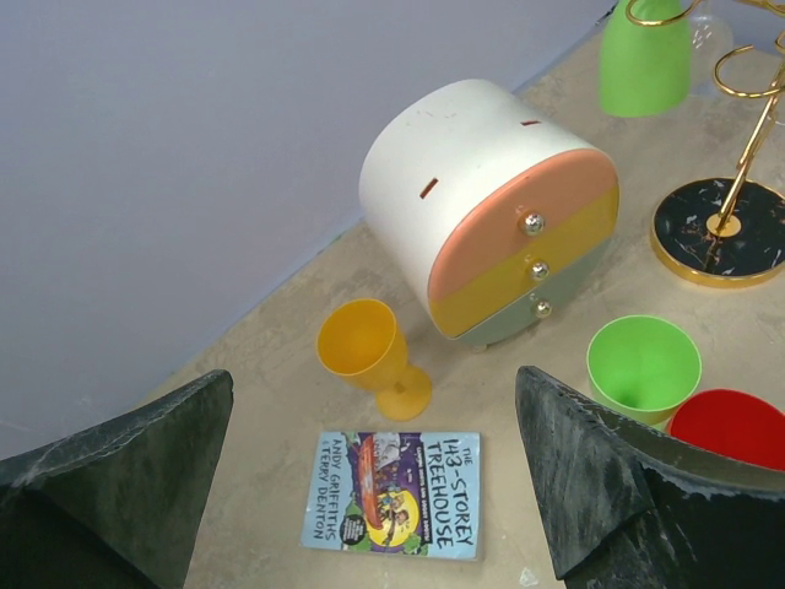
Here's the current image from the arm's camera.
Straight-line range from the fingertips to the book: 42.7 centimetres.
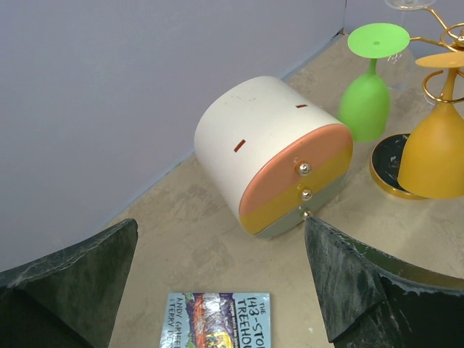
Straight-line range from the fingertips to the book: 43.1 centimetres.
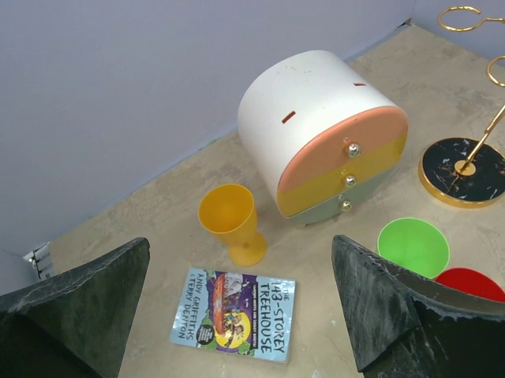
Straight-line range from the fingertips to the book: 41.1 centimetres.
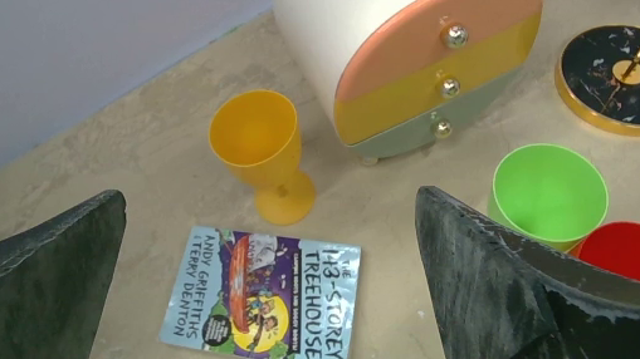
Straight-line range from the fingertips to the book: 40.3 centimetres.
